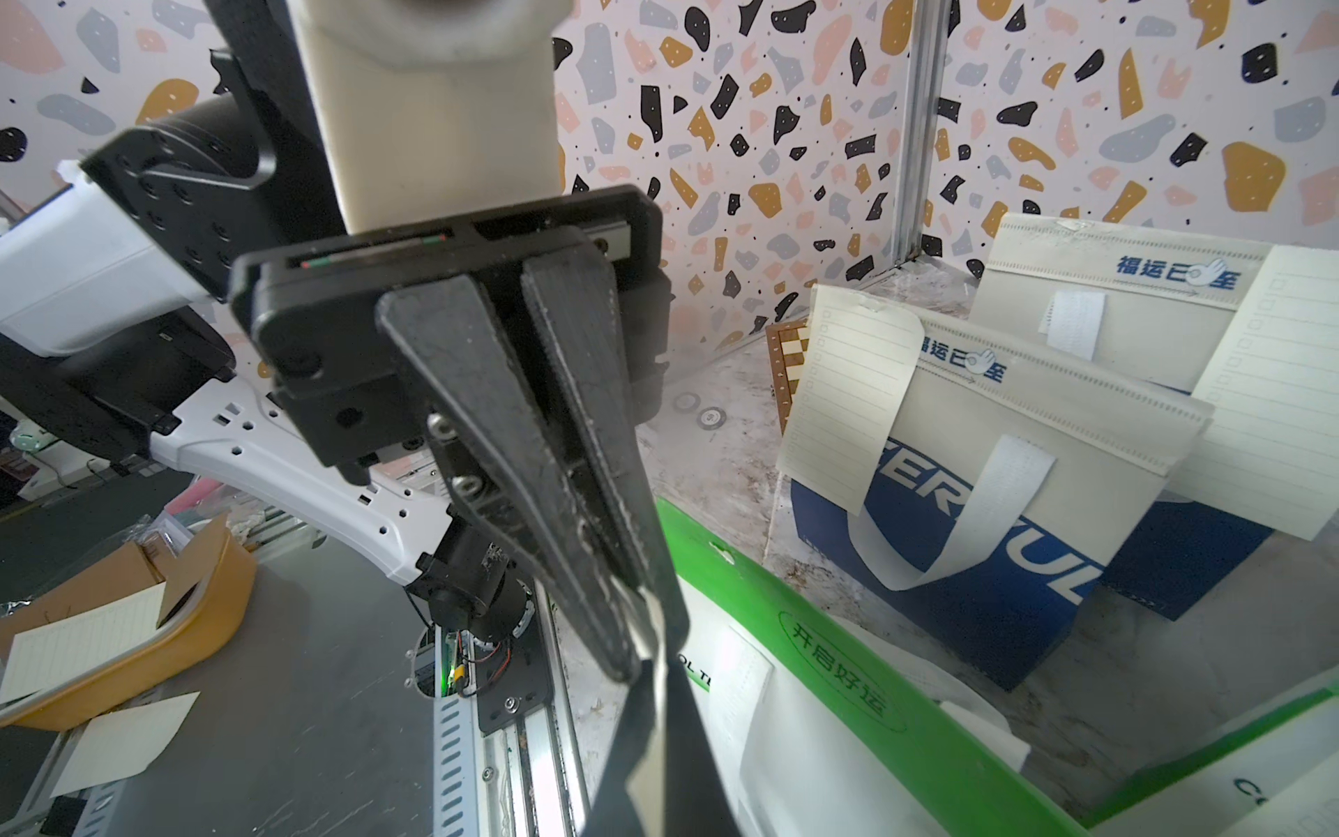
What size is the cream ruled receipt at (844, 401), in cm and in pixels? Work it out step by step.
Real size: about 13.6 cm
Endpoints: (818, 493), (874, 297)
Size in pixels = sqrt((874 - 818)^2 + (493 - 297)^2) = 204 px
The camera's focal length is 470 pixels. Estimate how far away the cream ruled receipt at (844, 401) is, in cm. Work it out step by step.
Depth = focal length * real size / size in pixels = 470 * 13.6 / 204 = 31.3 cm
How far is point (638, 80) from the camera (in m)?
0.563
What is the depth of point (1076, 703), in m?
0.346
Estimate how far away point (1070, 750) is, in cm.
33.0
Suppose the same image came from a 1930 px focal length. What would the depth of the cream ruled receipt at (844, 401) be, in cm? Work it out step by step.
Depth = focal length * real size / size in pixels = 1930 * 13.6 / 204 = 128.7 cm
